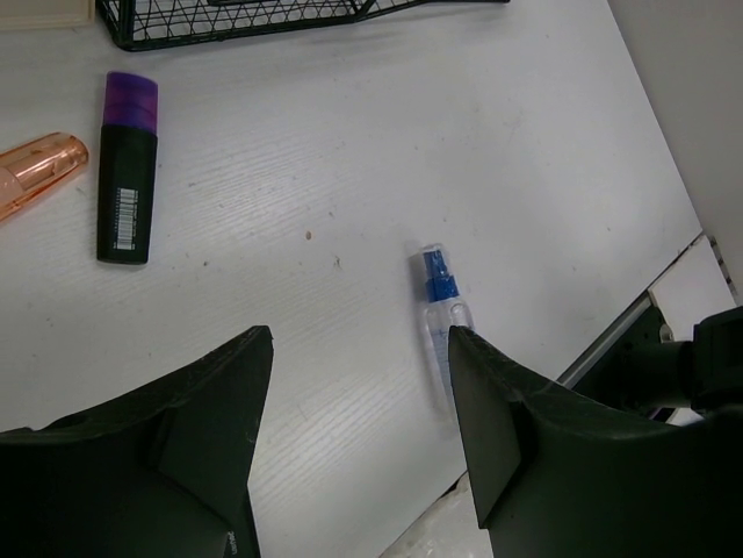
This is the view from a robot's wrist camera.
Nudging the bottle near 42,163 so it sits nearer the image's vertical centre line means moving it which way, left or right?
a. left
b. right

b. right

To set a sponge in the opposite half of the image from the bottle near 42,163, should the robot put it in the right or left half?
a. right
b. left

a. right

